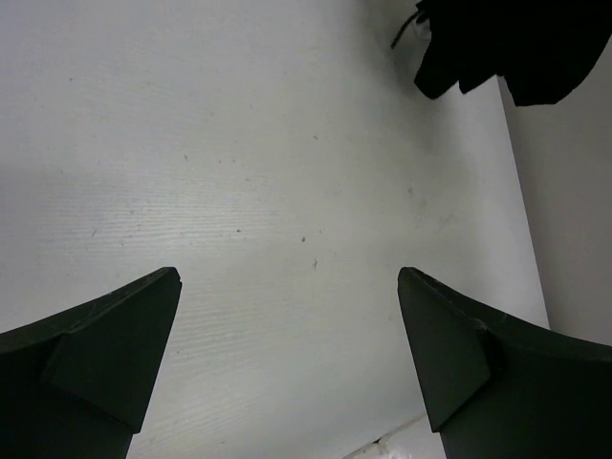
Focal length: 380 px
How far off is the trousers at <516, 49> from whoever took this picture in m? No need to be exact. 0.41
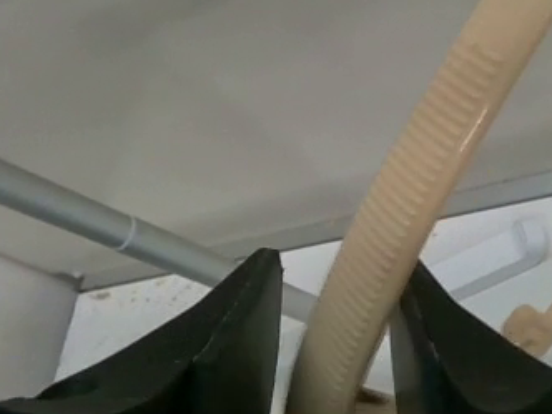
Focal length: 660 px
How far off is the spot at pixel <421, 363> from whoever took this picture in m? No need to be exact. 0.08
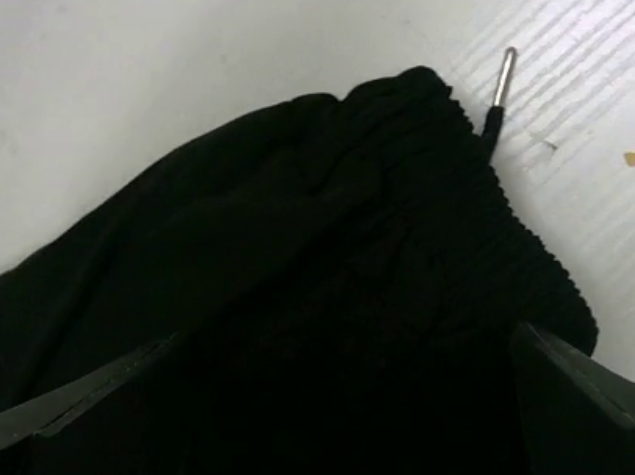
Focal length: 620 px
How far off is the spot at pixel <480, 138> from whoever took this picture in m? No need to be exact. 0.18
